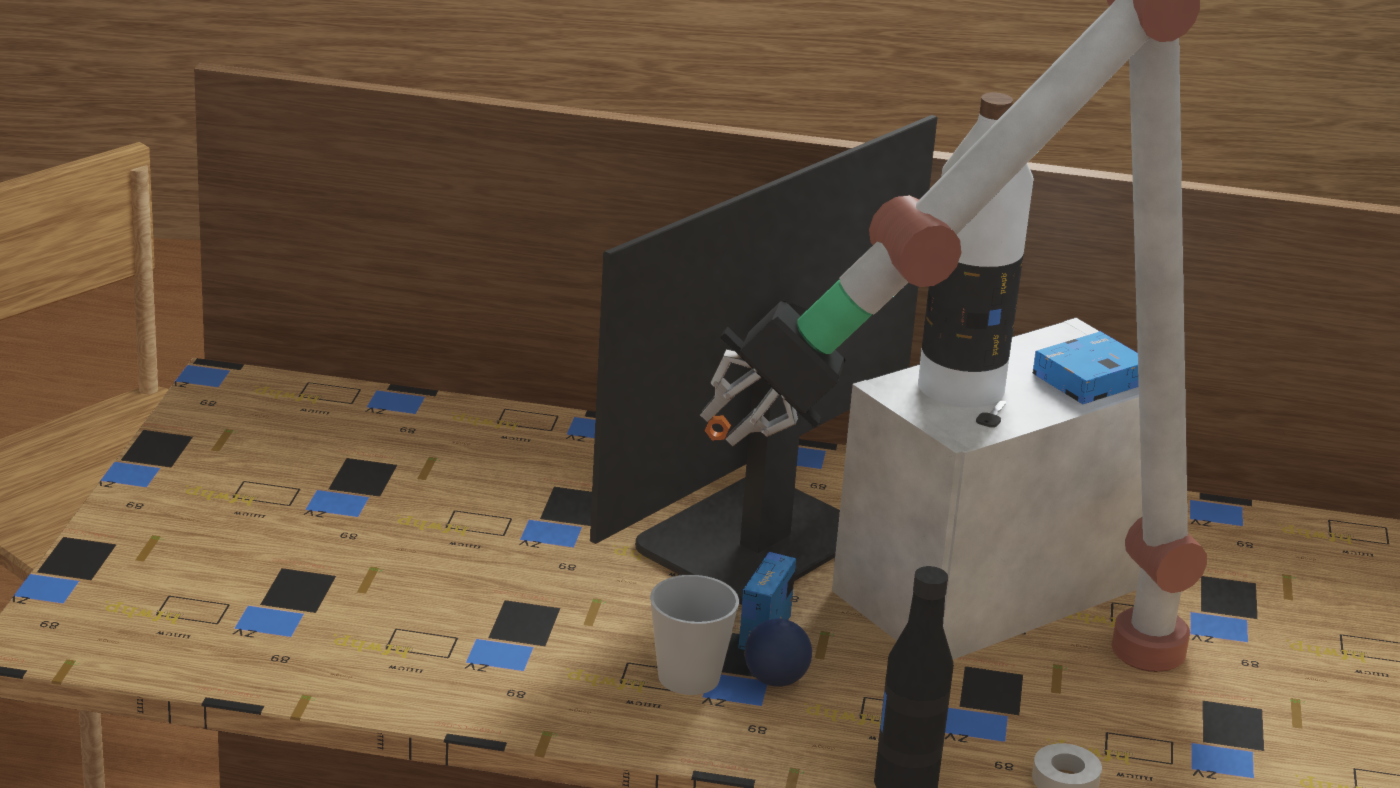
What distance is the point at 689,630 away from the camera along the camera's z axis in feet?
8.022

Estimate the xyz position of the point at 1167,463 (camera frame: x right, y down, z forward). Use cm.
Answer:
(45.2, 6.7, 246.8)

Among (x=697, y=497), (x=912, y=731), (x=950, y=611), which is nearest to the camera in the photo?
(x=912, y=731)

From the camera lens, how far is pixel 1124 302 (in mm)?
2889

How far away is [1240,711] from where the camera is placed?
8.291 feet

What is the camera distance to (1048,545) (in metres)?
2.589

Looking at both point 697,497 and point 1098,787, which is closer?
point 1098,787

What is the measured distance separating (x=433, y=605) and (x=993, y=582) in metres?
0.570

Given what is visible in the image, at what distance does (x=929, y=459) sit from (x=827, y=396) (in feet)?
0.963

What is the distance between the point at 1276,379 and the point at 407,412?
0.997 m

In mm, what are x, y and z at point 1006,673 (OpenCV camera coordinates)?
(308, 281, 2561)

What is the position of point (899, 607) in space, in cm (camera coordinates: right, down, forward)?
(20.2, 21.6, 258.3)

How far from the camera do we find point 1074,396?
255.7cm

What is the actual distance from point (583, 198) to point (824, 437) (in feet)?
1.334

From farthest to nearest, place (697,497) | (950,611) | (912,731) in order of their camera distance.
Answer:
(697,497)
(950,611)
(912,731)

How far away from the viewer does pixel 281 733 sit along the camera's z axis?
7.981 ft

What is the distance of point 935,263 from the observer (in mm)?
2169

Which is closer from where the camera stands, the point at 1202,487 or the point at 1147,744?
the point at 1147,744

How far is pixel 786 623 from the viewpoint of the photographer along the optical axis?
2.496m

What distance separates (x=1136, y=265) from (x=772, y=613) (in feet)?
1.665

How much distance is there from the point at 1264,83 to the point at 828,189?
2.829 meters

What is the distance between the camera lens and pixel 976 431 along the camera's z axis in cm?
248.9

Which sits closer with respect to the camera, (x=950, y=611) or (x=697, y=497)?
(x=950, y=611)
